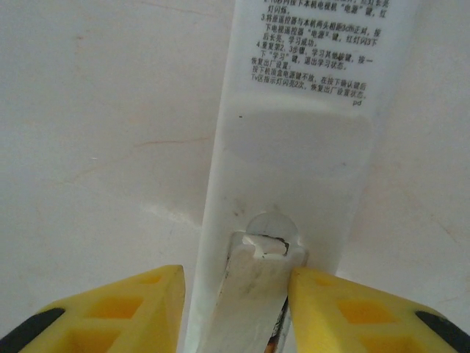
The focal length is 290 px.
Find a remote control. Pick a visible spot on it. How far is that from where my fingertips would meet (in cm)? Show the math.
Where the fingertips would meet: pixel (237, 279), depth ≈ 9.4 cm
Remote control: pixel (301, 140), depth ≈ 8.3 cm
Forward = object depth − fingertip depth = 8.3 − 9.4 = -1.1 cm
Right of the fingertips ≈ 1.8 cm
Down from the fingertips ≈ -4.4 cm
Total distance = √(forward² + right² + down²) = √((-1.1)² + 1.8² + (-4.4)²) = 4.9 cm
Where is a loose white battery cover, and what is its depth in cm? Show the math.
Pixel: (257, 295)
Edge pixels: (219, 290), (281, 309)
Span in the image = √((281 − 219)² + (309 − 290)²) = 65 px
Physical span ≈ 2.1 cm
Depth = focal length × physical span / span in the image = 290 × 2.1 / 65 = 9.4 cm
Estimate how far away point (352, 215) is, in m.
0.088
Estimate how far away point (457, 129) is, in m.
0.090
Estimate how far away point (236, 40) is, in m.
0.081
